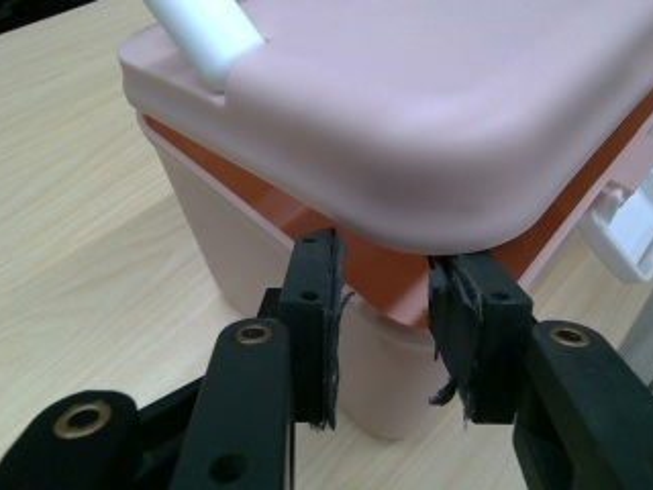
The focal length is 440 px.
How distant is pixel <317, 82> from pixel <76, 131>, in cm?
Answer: 34.9 cm.
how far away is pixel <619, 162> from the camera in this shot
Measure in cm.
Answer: 14.9 cm.
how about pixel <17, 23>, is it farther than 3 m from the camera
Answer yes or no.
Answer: No.
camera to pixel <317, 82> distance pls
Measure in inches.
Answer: 3.3 in.
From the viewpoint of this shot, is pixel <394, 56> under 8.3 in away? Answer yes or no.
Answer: Yes.
